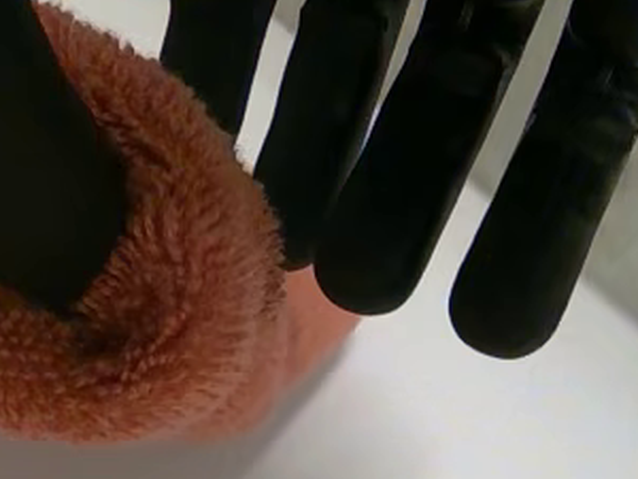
Between the point at <473, 471> and the point at <530, 414>, the more distant from the lens is the point at <530, 414>.
From the viewpoint of this photo, the point at <613, 433> is 0.372 m away.
Measured from the camera, the point at <471, 454> is 0.280 m away.
The camera sees the point at <351, 252> at a depth of 0.139 m.
The scene depth at the point at <566, 452> is 0.325 m.
Seen from the camera, the point at <324, 141> lies at a depth of 0.152 m.
